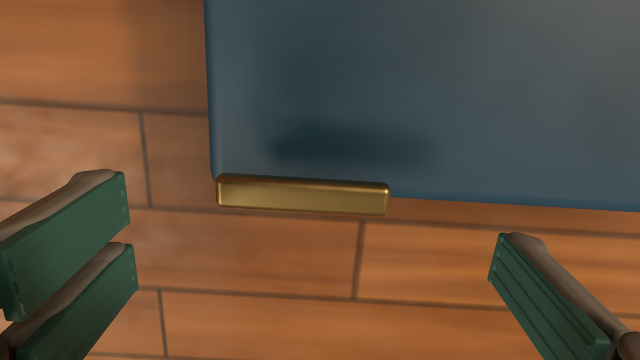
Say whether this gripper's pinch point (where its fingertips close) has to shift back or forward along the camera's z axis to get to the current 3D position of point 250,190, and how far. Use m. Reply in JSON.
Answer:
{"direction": "forward", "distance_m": 0.022}

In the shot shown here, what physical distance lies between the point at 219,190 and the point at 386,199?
66 mm

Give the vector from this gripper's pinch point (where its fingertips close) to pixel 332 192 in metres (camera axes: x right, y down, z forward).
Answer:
(0.007, -0.017, 0.022)

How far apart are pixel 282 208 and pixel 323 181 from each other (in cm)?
2.0

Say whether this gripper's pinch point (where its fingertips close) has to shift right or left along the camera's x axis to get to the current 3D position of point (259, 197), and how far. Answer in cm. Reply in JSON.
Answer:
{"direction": "left", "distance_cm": 2.2}

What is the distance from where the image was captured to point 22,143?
22.4 centimetres

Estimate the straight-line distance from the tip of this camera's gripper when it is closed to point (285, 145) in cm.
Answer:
5.6

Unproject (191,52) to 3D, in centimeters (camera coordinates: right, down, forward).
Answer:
(-6.8, -6.7, 20.5)

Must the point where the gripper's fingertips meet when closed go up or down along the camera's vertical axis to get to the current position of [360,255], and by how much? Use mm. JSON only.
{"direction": "down", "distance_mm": 27}

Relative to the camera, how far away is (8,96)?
0.21 metres

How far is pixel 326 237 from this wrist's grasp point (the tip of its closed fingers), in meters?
0.12

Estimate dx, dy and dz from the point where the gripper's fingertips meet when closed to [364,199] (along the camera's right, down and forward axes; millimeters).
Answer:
(20, -14, 23)

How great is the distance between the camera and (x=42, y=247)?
8.8 cm

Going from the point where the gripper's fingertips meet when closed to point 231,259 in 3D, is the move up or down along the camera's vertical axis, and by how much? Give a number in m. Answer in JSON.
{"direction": "down", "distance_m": 0.030}

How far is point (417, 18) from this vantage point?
152mm

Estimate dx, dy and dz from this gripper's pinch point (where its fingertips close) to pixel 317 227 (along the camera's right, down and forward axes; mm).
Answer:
(1, 8, 111)

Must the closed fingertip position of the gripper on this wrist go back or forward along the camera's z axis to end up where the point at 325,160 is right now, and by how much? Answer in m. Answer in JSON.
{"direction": "forward", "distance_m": 0.043}

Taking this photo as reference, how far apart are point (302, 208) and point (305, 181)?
0.036 ft

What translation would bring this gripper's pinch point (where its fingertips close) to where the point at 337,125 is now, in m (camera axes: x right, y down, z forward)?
(0.010, -0.045, 0.037)

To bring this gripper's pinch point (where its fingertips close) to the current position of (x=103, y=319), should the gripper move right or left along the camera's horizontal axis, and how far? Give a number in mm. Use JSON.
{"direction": "left", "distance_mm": 62}
